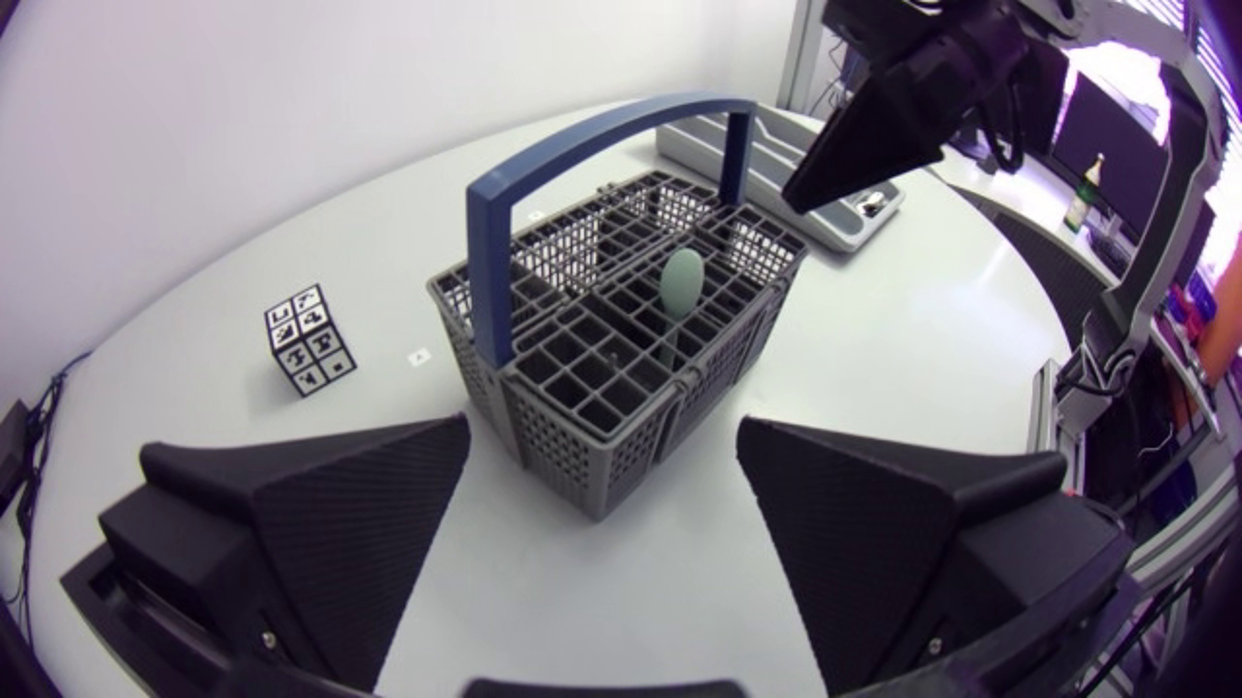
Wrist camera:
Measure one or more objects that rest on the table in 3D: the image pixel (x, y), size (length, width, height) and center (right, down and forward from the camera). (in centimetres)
1. gray dishwasher cutlery basket: [559, 334], [25.6, 15.0, 20.9], [2.4, -4.7, 27.9] cm

